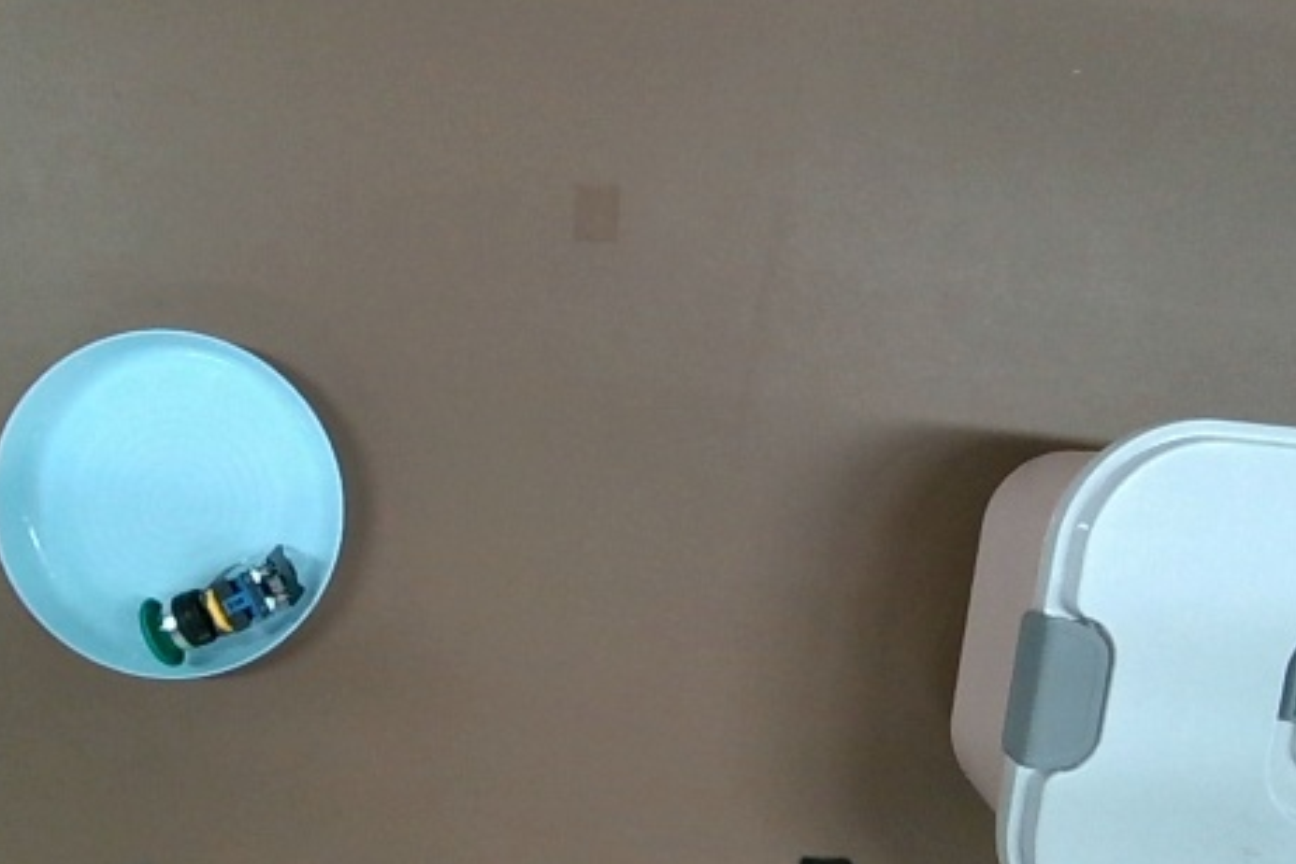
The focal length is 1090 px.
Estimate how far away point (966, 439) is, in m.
0.589
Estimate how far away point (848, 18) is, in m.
0.565
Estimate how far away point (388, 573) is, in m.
0.590
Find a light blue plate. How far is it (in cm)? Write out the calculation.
Pixel: (161, 455)
Edges: (166, 332), (166, 677)
Size in the image = 677 − 332 = 345 px
Physical size ≈ 18.2 cm
Distance = focal length × physical size / size in the image = 1090 × 18.2 / 345 = 57.5 cm
